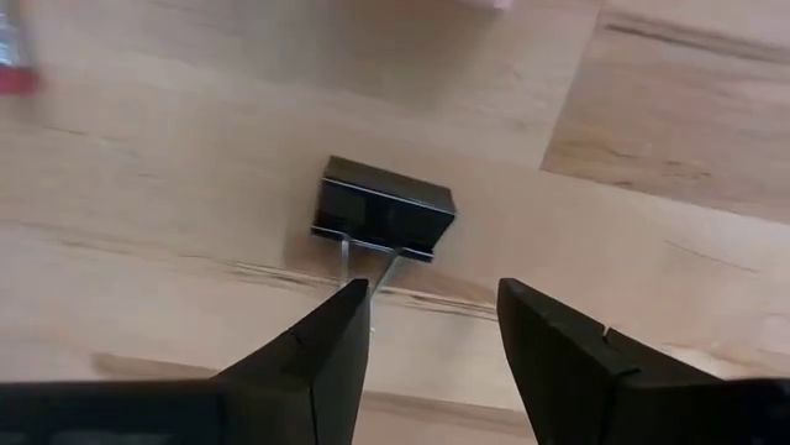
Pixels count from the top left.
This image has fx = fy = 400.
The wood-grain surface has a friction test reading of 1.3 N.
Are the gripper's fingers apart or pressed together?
The gripper's fingers are apart, with a gap between them.

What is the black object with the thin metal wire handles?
It is a binder clip.

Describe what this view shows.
Two dark gripper fingers reach in from the bottom edge over a light wood-grain surface. A black item with thin metal handles lies near the middle. Parts of a reddish item and a pale pinkish item are just visible at the left and top edges.

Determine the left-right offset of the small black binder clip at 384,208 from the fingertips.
left: 1.5cm

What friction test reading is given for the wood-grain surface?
1.3 N

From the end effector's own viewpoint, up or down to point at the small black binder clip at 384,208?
up

